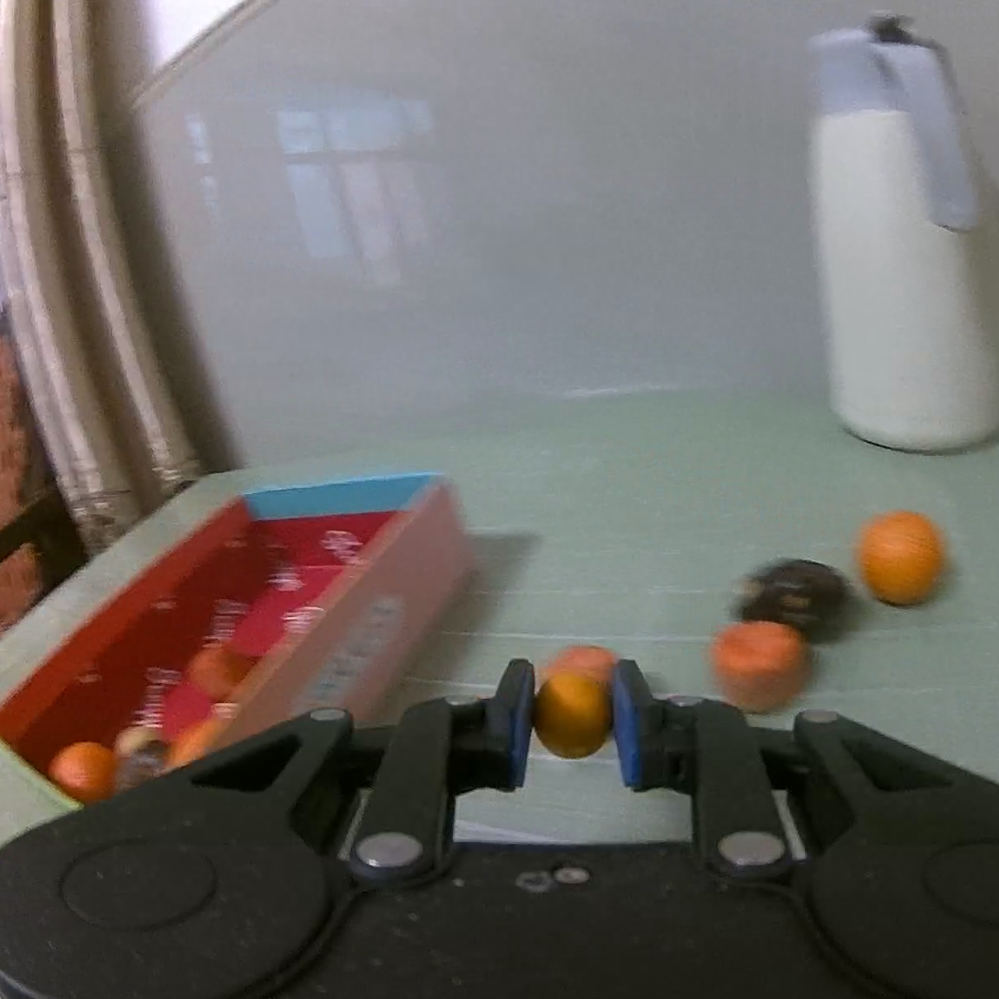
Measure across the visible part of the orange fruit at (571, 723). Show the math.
Real size ~ 1.7 cm
Endpoints: (567, 758), (577, 673)
Size in pixels = sqrt((577 - 567)**2 + (758 - 673)**2) = 86 px
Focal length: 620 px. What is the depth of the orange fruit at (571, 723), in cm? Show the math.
Depth = focal length * real size / size in pixels = 620 * 1.7 / 86 = 12.3 cm
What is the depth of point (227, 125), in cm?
48.9
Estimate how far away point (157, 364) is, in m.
0.635
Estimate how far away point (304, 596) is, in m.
0.341
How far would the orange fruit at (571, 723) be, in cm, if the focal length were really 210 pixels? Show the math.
Depth = focal length * real size / size in pixels = 210 * 1.7 / 86 = 4.2 cm
